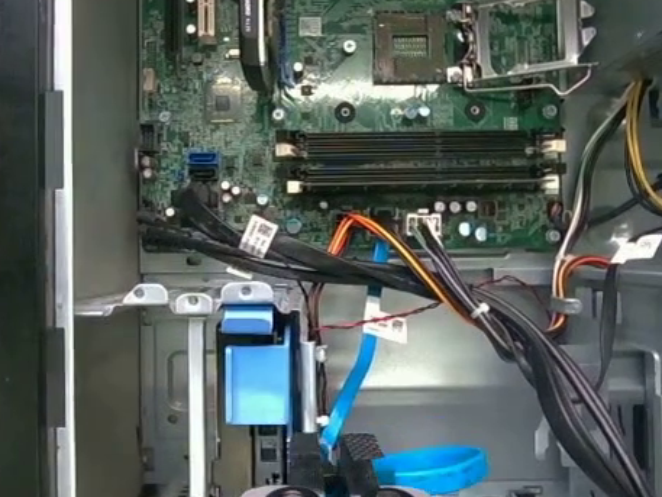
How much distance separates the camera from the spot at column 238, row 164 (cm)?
32.8 cm
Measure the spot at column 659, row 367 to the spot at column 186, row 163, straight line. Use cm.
25.5 cm
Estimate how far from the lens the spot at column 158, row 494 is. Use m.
0.338 m
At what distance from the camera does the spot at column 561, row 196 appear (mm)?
337 mm
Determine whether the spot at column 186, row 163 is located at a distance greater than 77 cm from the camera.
no
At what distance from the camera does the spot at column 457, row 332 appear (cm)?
35.3 cm
